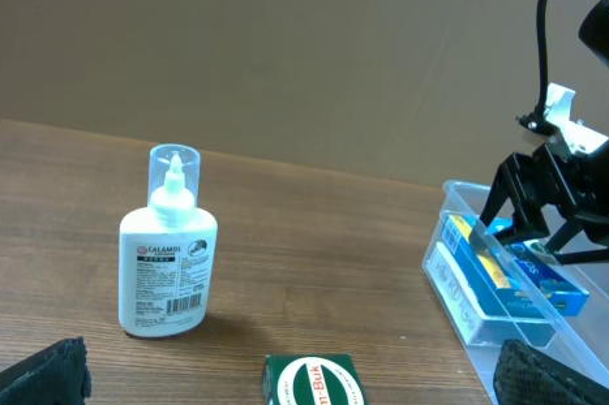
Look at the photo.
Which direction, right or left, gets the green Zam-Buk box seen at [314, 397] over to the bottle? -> Left.
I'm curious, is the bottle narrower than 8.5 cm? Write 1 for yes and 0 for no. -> 1
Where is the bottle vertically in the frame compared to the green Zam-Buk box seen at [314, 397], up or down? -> Up.
